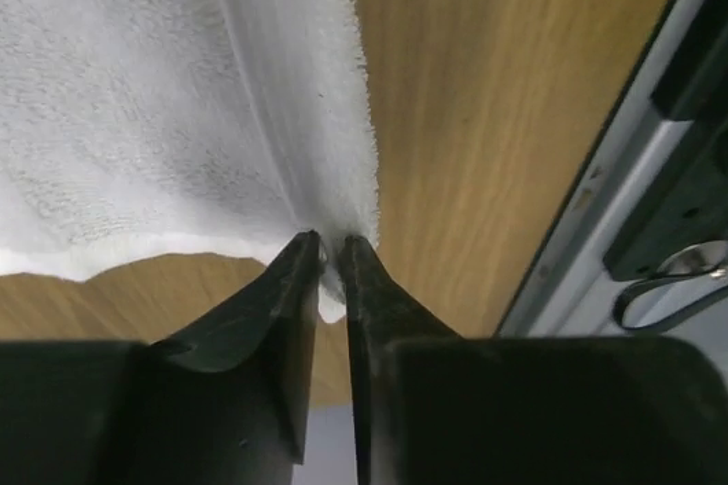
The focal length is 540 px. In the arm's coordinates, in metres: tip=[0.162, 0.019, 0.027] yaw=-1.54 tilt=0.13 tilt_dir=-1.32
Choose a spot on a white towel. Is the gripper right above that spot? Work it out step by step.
White towel: at (136, 63)
Going straight down, the gripper lands at: (330, 233)
Gap right in the picture: about -0.039 m
Gap up in the picture: about 0.052 m
Picture right, in the arm's axes = (cos(yaw), sin(yaw)) = (cos(-1.54), sin(-1.54)) = (0.031, -1.000)
Picture up, in the arm's axes = (-sin(yaw), cos(yaw)) = (1.000, 0.031)
Move = gap right * picture right + gap up * picture up = -0.039 * (0.031, -1.000) + 0.052 * (1.000, 0.031) = (0.051, 0.041) m
Target = tip + move = (0.162, 0.019) + (0.051, 0.041) = (0.213, 0.060) m
Distance to move = sqrt(0.051^2 + 0.041^2) = 0.065 m
Lined up (within 0.02 m)? 0.065 >= 0.02, so no
